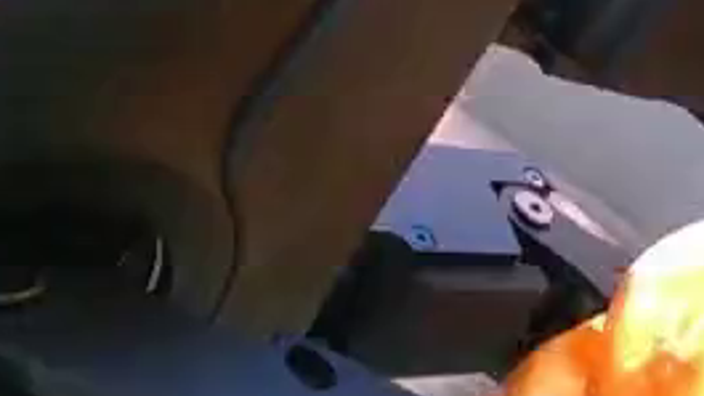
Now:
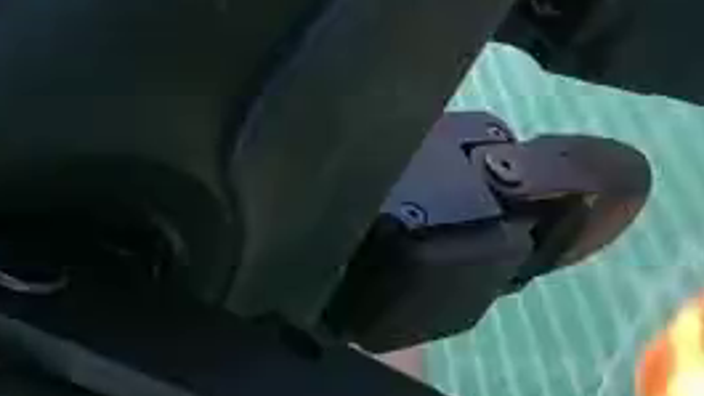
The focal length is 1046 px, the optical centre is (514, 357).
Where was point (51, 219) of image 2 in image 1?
on the gripper
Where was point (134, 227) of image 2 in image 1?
on the gripper
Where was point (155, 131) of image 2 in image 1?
on the gripper
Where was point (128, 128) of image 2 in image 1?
on the gripper
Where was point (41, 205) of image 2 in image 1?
on the gripper
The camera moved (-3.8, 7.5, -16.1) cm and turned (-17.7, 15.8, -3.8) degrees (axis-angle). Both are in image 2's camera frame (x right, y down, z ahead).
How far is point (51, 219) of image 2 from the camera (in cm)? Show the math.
Match in image 1: it moves with the camera, so can't triangulate
Depth ≈ 6.3 cm
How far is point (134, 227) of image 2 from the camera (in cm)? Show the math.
Match in image 1: it moves with the camera, so can't triangulate
Depth ≈ 6.8 cm
